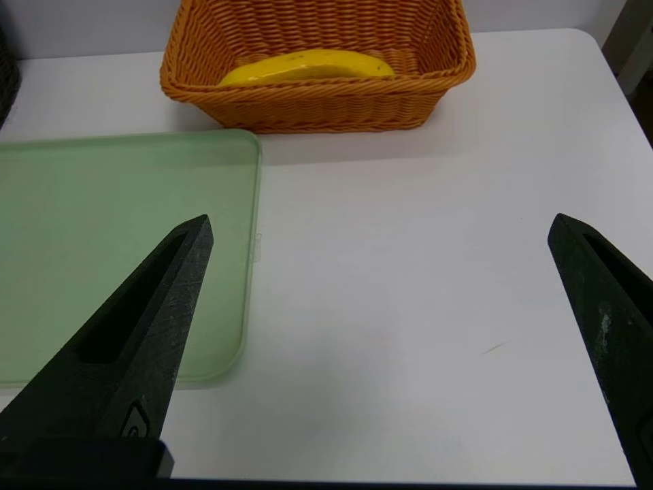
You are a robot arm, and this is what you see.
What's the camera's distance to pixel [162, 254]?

about 9.8 cm

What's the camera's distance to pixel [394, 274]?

about 38.9 cm

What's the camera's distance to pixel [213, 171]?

about 46.4 cm

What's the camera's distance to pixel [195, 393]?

about 34.7 cm

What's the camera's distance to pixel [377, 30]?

about 52.4 cm

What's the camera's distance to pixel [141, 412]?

about 7.6 cm

